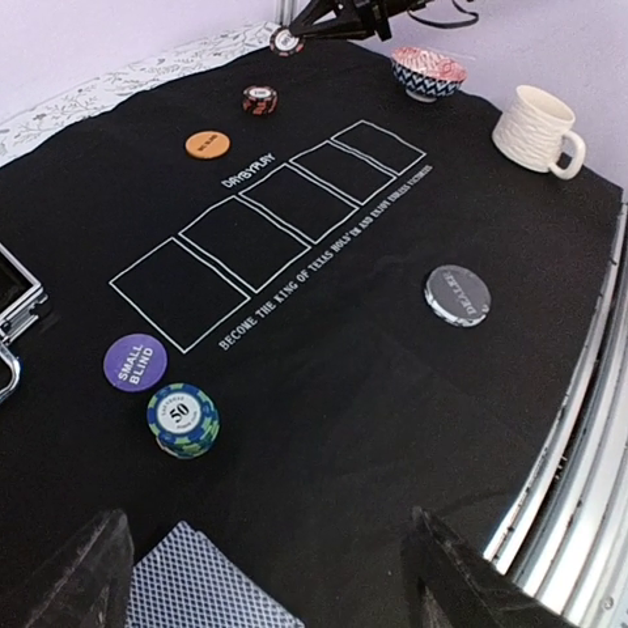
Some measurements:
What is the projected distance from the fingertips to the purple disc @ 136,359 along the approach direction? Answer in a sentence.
Measured along the approach axis, the fingertips are short of the purple disc @ 136,359 by 0.201m.
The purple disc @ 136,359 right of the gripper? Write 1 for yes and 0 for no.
0
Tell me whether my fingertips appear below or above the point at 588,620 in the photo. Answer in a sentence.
In the photo, the fingertips are above the point at 588,620.
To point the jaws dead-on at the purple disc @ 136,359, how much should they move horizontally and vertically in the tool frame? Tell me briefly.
You'd move 0.094m left and 0.079m down.
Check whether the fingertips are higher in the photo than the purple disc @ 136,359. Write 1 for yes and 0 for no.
0.
